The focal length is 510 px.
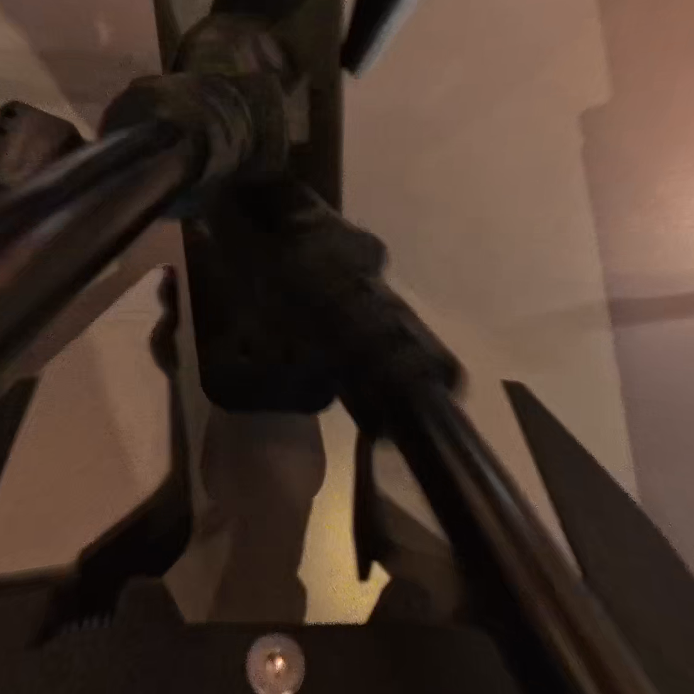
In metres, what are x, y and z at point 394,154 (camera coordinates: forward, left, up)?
(0.189, -0.016, 0.073)

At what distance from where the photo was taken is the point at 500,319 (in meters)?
0.192

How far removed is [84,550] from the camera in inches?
2.40

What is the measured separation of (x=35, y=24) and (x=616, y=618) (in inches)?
8.57

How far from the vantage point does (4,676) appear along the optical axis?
47 mm

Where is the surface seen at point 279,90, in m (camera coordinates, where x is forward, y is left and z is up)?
(0.078, 0.011, 0.042)

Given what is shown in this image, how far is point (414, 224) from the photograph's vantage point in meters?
0.187

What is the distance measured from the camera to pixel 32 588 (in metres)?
0.057

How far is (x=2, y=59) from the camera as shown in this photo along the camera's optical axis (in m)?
0.150

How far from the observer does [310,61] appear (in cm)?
9.0

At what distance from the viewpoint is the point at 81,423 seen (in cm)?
7.8

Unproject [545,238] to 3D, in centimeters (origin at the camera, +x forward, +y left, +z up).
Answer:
(20.2, -7.2, 4.3)

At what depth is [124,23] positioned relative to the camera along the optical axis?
0.164m
